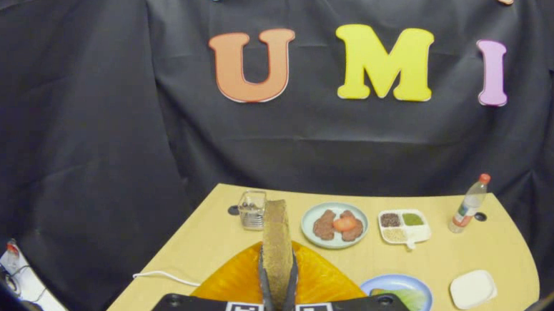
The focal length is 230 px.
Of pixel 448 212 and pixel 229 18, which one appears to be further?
pixel 229 18

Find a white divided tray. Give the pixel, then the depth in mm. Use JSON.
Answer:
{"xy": [404, 227], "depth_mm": 588}

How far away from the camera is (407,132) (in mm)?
769

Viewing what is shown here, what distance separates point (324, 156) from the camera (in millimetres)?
880

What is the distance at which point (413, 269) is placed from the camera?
44.6 cm

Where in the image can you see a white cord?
[167,275]

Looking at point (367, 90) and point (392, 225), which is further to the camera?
point (367, 90)

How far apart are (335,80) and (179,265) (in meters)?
0.842

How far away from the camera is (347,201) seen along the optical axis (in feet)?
2.511

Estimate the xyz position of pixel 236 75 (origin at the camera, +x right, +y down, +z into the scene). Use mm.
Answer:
(-154, -342, 813)

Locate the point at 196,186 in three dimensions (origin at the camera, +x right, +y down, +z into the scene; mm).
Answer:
(-397, 179, 1077)

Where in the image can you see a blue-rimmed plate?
(399, 293)

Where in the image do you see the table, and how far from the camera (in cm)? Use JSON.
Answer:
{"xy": [224, 243], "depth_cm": 61.5}

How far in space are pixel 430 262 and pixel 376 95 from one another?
662 millimetres

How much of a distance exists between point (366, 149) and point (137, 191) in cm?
93.2

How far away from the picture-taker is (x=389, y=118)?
76.9cm

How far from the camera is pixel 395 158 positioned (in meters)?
0.818

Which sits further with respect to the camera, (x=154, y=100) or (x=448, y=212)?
(x=154, y=100)

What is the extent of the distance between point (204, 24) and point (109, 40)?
388mm

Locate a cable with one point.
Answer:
[20,272]

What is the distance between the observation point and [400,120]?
760 millimetres

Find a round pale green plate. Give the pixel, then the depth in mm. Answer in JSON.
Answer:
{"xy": [334, 225], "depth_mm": 641}

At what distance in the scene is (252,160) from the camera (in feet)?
3.106
